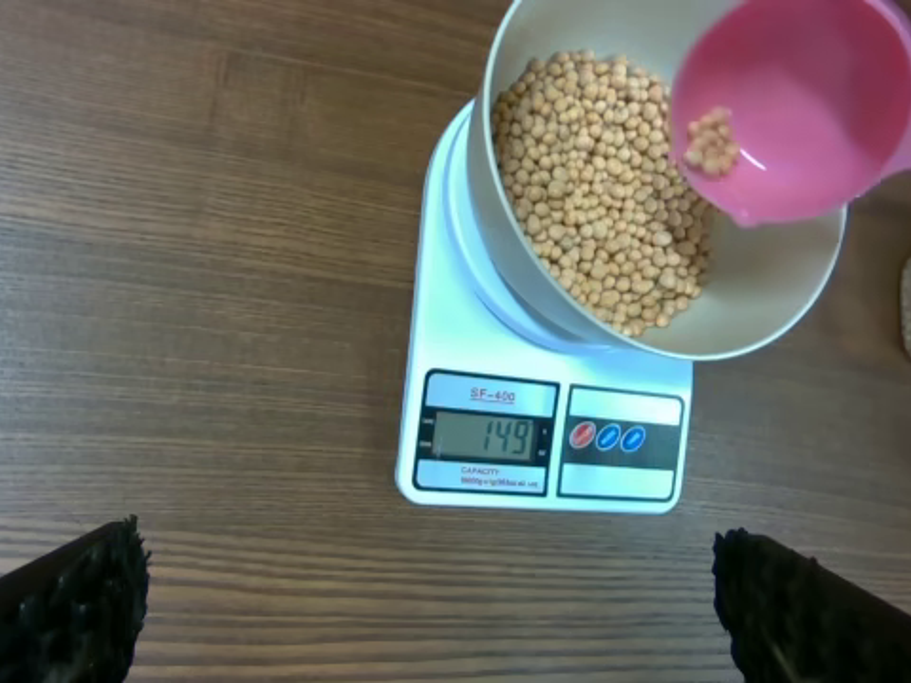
[request] Work out how much the end effector should move sideways and vertically to point at the pink scoop. Roughly is fine. Answer in a sentence.
[reply] Slide 12 centimeters to the right and 7 centimeters up.
[request] From the tips of the fingers, how far forward along the approach axis is the pink scoop? Roughly is fine. Tell me briefly.
[reply] 14 centimeters forward.
[request] Is 40 centimeters more than the distance from the fingertips to the display? True or false?
[reply] true
